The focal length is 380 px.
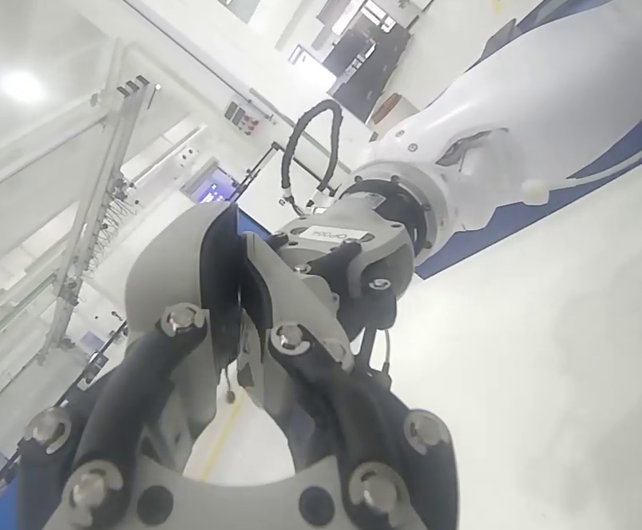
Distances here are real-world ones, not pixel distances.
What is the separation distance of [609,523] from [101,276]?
653.8cm

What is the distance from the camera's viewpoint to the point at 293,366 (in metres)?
0.08

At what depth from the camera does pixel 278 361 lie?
85mm

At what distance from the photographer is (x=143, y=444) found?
0.07 meters

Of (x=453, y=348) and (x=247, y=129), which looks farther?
(x=247, y=129)

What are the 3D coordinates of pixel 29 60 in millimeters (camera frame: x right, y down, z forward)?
(-3502, -2501, 3851)

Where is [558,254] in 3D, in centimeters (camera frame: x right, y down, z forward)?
(33.4, -1.6, 60.7)

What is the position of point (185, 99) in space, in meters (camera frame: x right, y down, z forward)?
(-1.740, -2.174, 4.665)

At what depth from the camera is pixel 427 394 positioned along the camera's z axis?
2.037 ft

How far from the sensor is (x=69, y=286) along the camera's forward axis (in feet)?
18.39

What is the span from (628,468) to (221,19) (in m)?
5.51

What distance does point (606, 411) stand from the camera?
0.42 meters

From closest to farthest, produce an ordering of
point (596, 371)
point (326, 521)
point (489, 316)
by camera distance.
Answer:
point (326, 521) < point (596, 371) < point (489, 316)

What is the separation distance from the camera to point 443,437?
0.259 feet

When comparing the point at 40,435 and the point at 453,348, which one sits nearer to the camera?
the point at 40,435

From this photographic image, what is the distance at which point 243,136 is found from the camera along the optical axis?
4856 mm

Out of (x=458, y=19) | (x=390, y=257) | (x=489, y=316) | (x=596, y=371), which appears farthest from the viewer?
(x=458, y=19)

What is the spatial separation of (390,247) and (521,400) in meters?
0.39

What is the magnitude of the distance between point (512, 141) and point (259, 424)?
8.813ft

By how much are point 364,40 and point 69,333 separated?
703.3cm

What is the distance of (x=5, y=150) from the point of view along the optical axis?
12.596 ft

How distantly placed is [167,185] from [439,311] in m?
5.54

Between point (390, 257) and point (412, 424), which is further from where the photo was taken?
point (390, 257)
